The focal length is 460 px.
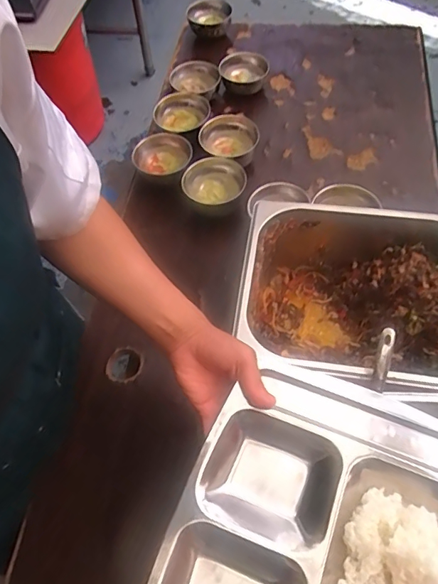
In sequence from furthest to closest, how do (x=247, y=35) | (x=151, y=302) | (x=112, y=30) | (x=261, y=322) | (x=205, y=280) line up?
1. (x=112, y=30)
2. (x=247, y=35)
3. (x=205, y=280)
4. (x=261, y=322)
5. (x=151, y=302)

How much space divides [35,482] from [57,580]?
4.85 inches

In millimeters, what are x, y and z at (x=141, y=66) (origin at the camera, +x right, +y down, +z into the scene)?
(-382, -1107, 2275)

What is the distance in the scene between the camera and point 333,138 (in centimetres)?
100.8

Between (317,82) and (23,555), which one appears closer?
(23,555)

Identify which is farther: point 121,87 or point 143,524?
point 121,87

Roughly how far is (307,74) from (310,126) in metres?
0.167

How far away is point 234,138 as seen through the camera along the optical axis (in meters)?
0.956

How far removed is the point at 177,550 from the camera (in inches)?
15.80

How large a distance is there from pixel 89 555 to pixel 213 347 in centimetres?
35.8

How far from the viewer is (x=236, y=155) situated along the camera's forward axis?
0.936m

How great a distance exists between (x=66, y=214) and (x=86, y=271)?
7.7 centimetres

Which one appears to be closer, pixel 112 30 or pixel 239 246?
pixel 239 246

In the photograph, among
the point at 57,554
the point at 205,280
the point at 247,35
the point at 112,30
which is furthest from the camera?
the point at 112,30

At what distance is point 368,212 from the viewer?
69.0 centimetres

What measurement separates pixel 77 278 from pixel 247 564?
311 mm

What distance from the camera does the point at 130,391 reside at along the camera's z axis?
72.4cm

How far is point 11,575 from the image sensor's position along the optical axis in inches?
23.38

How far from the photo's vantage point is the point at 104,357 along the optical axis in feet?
2.455

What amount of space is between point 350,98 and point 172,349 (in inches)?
33.75

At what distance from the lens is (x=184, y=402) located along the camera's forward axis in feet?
2.330

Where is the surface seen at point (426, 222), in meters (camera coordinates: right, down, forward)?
(0.307, -0.103, 0.686)

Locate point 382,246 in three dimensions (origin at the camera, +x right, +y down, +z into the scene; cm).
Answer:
(25.7, -7.2, 72.5)
